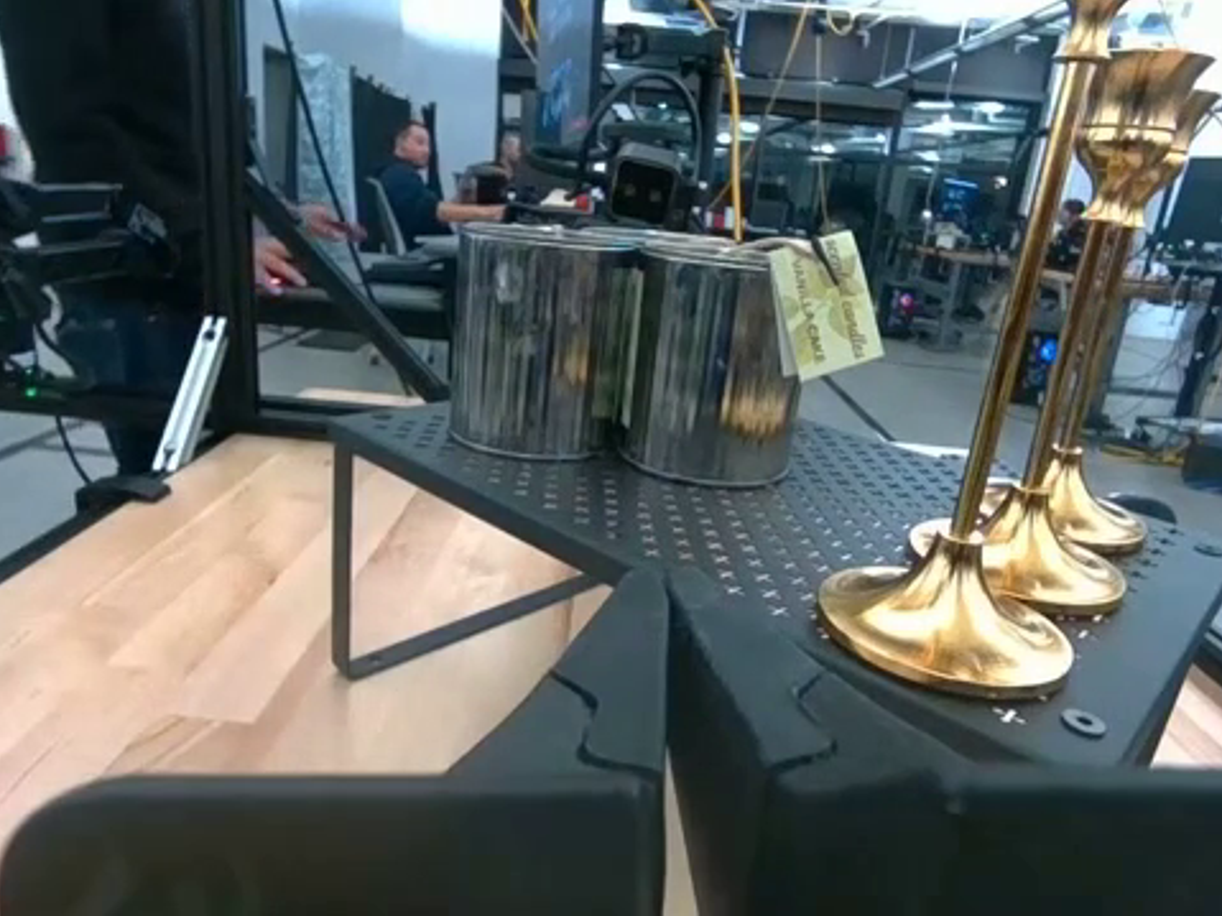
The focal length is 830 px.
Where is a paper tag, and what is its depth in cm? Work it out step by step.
Location: (827, 307)
Endpoints: (808, 250), (835, 369)
Apparent span = sqrt((835 - 808)^2 + (369 - 250)^2) = 122 px
Real span: about 4.6 cm
Distance from the camera = focal length * real span / apparent span = 830 * 4.6 / 122 = 31.3 cm
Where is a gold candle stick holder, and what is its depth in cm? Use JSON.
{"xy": [917, 618], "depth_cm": 21.4}
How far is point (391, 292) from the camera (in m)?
1.265
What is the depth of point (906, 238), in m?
4.786
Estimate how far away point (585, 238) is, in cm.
38.1
